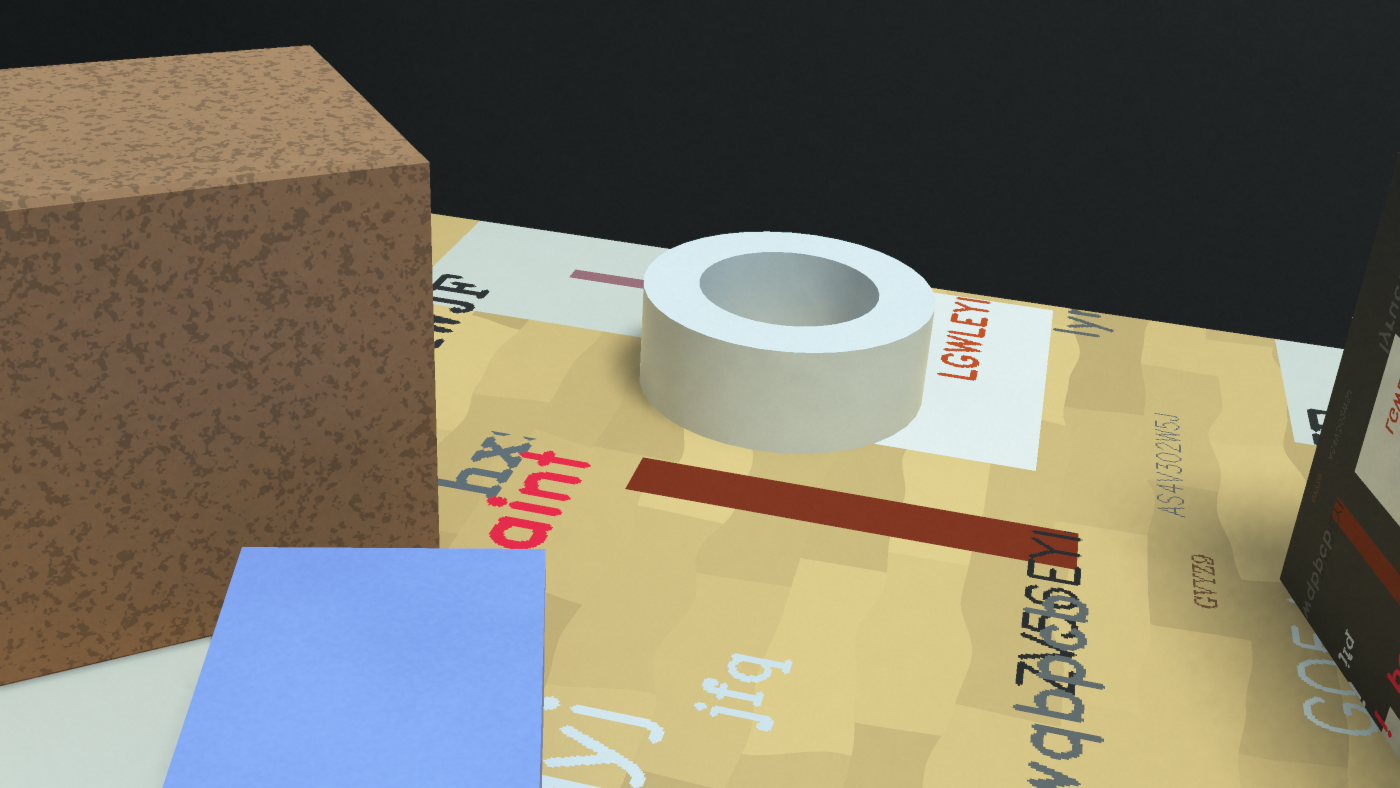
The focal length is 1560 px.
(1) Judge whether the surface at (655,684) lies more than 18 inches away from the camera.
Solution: Nope
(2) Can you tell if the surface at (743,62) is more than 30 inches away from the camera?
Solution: Nope
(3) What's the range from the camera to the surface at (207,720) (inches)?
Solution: Its depth is about 6.3 inches.
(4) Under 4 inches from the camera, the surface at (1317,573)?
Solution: Nope
